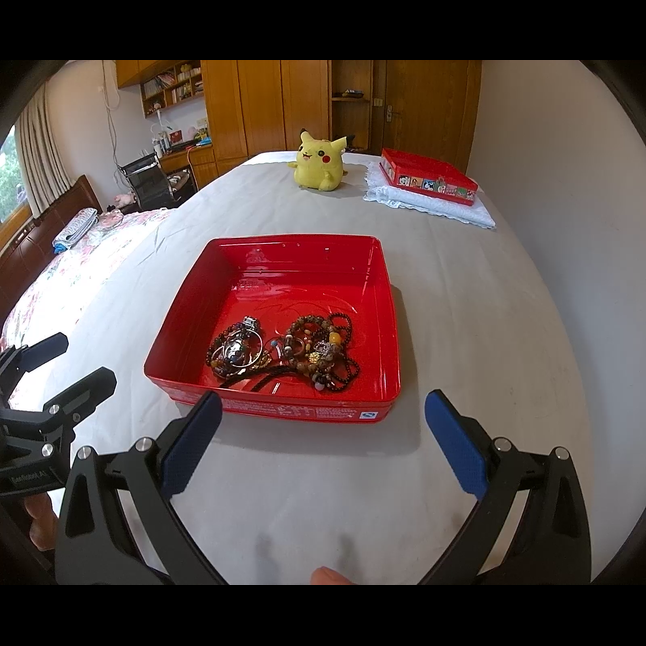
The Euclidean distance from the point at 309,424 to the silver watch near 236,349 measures 4.7 inches.
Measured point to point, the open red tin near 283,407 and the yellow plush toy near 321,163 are 21.3 inches apart.
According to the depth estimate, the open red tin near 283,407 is 8.1 inches from the camera.
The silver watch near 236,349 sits 10.8 inches from the camera.
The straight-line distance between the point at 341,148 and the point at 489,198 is 67.4 inches.
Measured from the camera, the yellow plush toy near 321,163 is 19.6 inches away.
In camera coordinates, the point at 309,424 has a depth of 9.3 inches.
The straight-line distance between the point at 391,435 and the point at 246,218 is 19.6 inches.
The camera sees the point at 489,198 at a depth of 57.2 inches.
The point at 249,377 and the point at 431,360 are 8.4 inches apart.
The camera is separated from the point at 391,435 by 8.8 inches.
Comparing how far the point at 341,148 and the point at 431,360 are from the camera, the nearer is the point at 431,360.
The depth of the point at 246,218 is 19.3 inches.
